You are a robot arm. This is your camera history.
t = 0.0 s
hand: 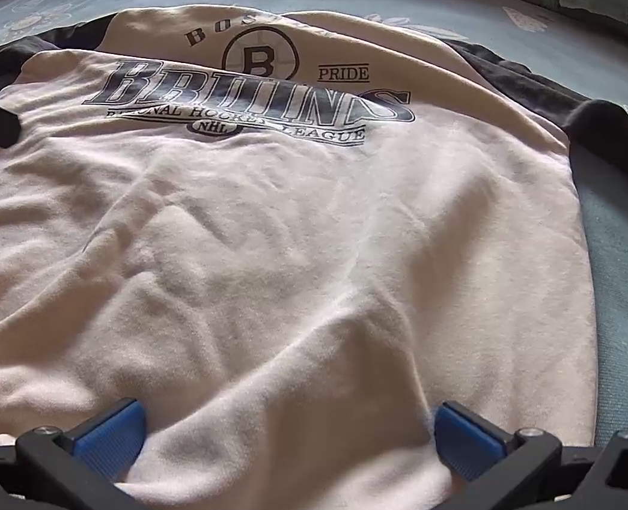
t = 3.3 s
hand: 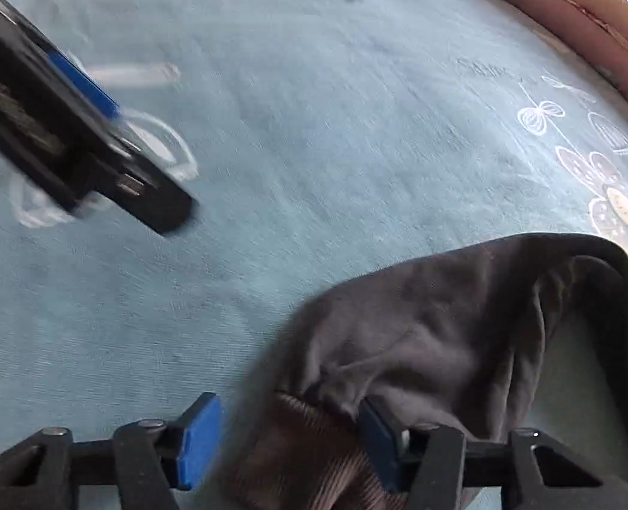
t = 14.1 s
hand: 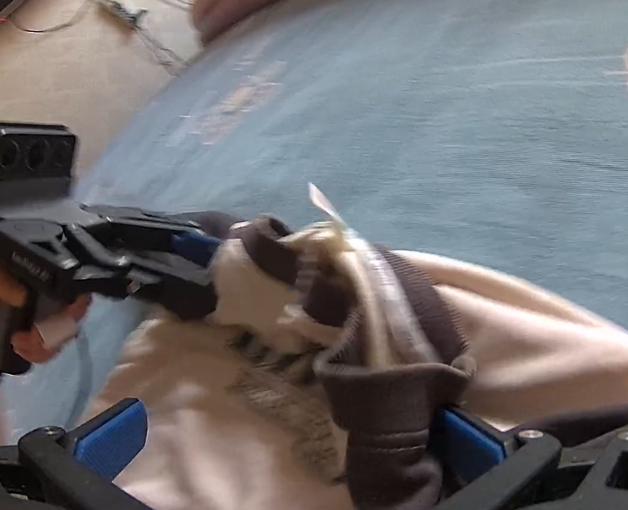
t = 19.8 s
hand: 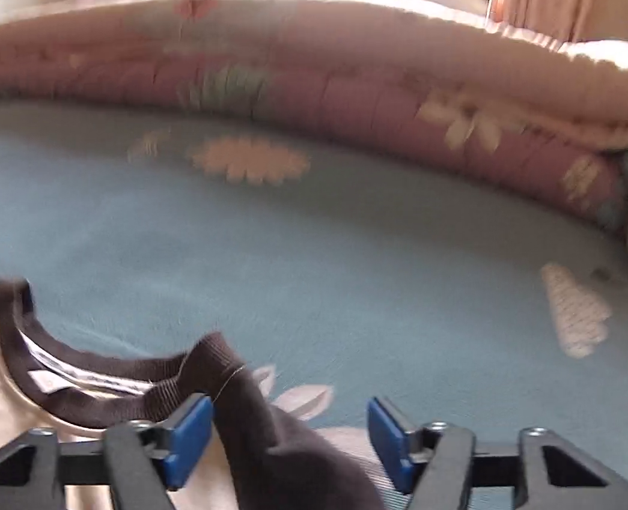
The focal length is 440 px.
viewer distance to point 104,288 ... 290 mm
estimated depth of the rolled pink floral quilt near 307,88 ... 627 mm
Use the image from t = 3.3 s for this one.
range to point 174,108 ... 273 mm
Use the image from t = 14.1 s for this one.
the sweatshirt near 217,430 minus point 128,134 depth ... -736 mm
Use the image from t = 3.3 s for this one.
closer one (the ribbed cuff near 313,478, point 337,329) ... the ribbed cuff near 313,478
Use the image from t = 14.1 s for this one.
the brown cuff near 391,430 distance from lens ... 116 mm
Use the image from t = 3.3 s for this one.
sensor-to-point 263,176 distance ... 254 mm
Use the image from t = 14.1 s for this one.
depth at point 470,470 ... 101 mm
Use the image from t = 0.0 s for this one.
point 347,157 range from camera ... 247 mm
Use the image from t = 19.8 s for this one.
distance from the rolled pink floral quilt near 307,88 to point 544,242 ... 388 mm
